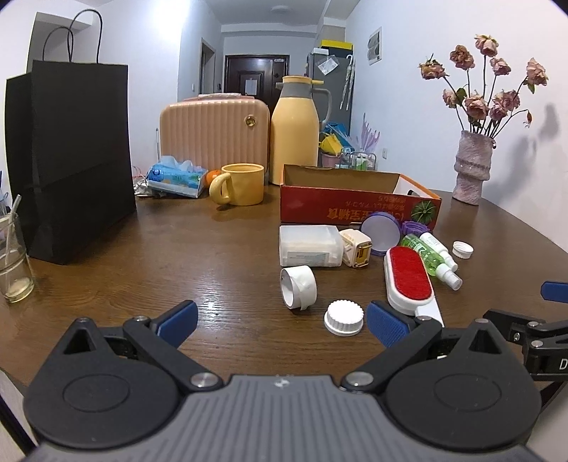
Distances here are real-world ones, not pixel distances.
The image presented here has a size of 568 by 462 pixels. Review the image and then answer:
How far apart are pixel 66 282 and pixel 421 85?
6.128ft

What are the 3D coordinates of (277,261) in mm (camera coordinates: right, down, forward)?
(-8, 34, 370)

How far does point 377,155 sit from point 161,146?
1.98 m

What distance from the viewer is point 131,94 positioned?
7.656ft

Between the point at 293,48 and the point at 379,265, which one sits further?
the point at 293,48

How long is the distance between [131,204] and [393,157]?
1.85 metres

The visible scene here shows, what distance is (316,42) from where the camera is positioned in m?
3.53

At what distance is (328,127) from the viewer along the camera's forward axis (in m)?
2.73

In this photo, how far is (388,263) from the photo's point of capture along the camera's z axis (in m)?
0.33

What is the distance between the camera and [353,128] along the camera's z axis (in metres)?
2.88

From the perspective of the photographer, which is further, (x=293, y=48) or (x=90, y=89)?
(x=293, y=48)

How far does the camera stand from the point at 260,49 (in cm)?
393.7

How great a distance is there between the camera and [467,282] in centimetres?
32.7

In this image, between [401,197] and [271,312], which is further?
[401,197]

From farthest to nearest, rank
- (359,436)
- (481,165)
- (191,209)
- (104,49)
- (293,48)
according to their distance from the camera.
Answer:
(293,48)
(104,49)
(481,165)
(191,209)
(359,436)

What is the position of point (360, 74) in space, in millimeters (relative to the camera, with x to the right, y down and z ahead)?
(863, -1799, 2462)

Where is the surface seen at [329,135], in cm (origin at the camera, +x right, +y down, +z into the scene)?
(51.4, -111.2, 273.8)

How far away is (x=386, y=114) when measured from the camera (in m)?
1.93

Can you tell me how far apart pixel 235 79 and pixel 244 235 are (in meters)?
4.81

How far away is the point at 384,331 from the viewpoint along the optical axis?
115mm

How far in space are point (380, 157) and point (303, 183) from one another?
169.6 centimetres

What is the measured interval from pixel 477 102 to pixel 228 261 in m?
0.71

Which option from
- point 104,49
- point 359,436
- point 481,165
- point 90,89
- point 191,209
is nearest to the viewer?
point 359,436
